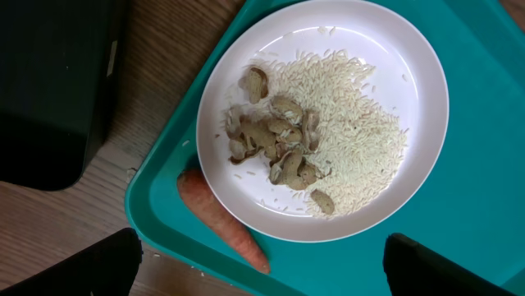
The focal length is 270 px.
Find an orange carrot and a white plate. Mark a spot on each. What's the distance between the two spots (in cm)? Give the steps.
Orange carrot: at (195, 193), depth ≈ 19.8 cm
White plate: at (381, 39), depth ≈ 18.6 cm
Offset across the image ≈ 17.3 cm
Depth offset = 19.8 − 18.6 = 1.2 cm
Total distance = √(offset across the image² + depth offset²) = √(17.3² + 1.2²) = 17.3 cm
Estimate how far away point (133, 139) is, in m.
0.209
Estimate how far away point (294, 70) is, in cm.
19.0
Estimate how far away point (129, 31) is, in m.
0.181
